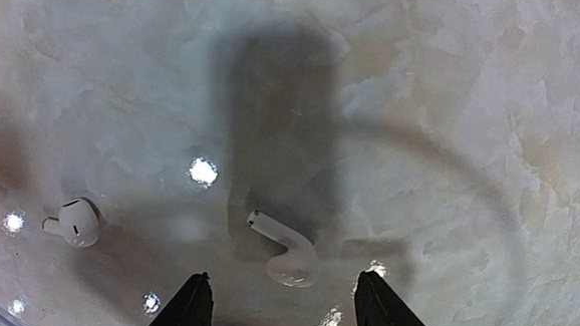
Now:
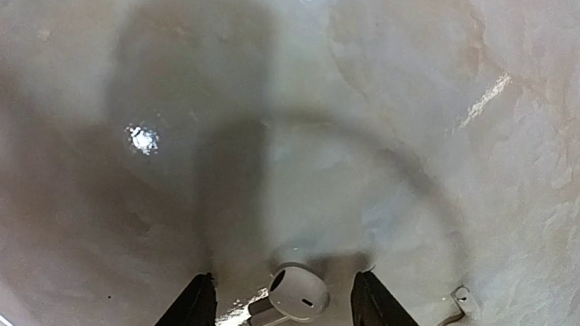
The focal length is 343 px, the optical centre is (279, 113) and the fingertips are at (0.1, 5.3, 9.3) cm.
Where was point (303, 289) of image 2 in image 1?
[80, 219]
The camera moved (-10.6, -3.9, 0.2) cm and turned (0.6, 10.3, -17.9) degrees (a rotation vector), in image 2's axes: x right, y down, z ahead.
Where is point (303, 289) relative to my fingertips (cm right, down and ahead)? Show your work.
Same point in image 1: (80, 219)
Lens distortion: too large to triangulate
Estimated depth ≈ 9.1 cm
Right of the camera ≈ 0.7 cm
Down from the camera ≈ 5.1 cm
From the fingertips = (right, down, depth) - fingertips = (0.7, 5.1, 9.1) - (0.1, 5.3, 9.3) = (0.6, -0.2, -0.2) cm
If I closed now, would that point be between the fingertips? yes
